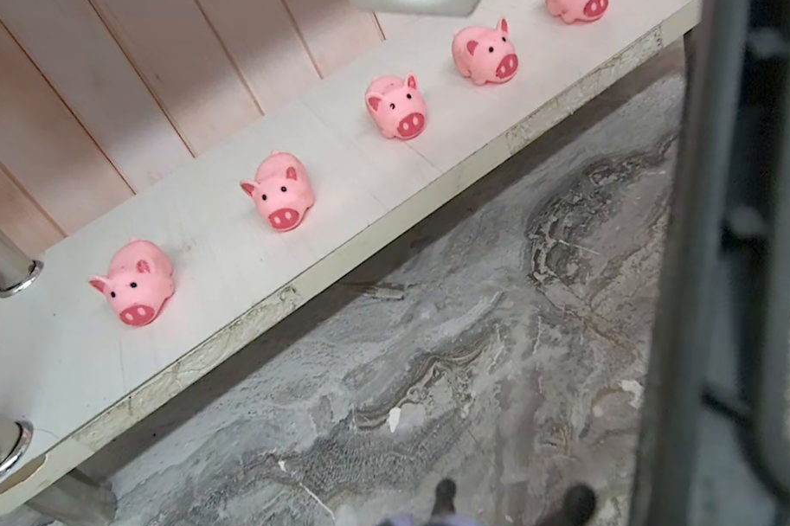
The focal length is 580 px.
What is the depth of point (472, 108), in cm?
33.8
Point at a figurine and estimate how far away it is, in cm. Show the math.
Position in the image: (281, 191)
Edges: (260, 165), (304, 215)
Span in the image = sqrt((304 - 260)^2 + (215 - 165)^2) = 67 px
True span ≈ 3.6 cm
Depth = focal length * true span / span in the image = 580 * 3.6 / 67 = 31.2 cm
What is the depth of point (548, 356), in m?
0.284
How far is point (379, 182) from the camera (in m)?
0.319
